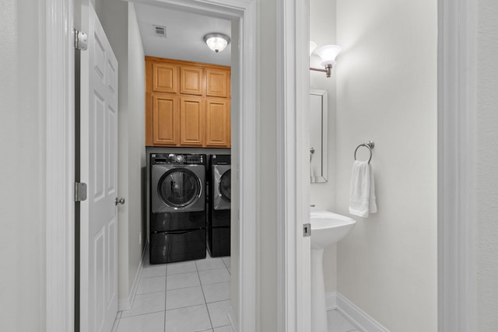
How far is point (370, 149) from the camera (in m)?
1.859
